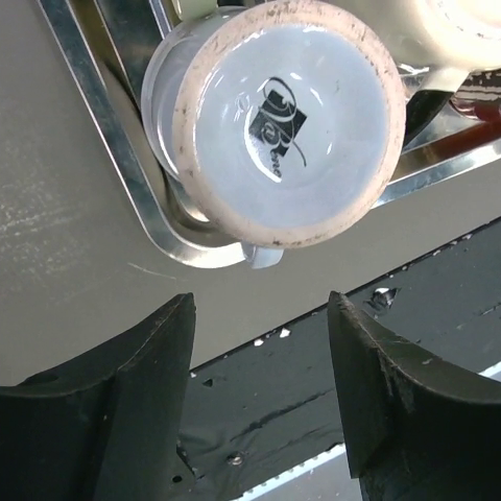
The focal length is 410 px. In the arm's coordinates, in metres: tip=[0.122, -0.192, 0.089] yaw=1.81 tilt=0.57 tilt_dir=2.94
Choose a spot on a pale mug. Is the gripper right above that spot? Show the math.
Pale mug: at (283, 116)
Spot straight below the gripper: (225, 240)
Error right in the image ≈ 0.003 m
Error up in the image ≈ 0.066 m
Image right, in the arm's axes = (cos(yaw), sin(yaw)) = (cos(1.81), sin(1.81)) = (-0.237, 0.972)
Image up, in the arm's axes = (-sin(yaw), cos(yaw)) = (-0.972, -0.237)
Move = error right × image right + error up × image up = 0.003 × (-0.237, 0.972) + 0.066 × (-0.972, -0.237) = (-0.065, -0.013) m
Target = tip + move = (0.122, -0.192) + (-0.065, -0.013) = (0.057, -0.205) m
Length of the move = √((-0.065)² + (-0.013)²) = 0.066 m
Lined up (within 0.02 m)? 0.066 ≥ 0.02, so no
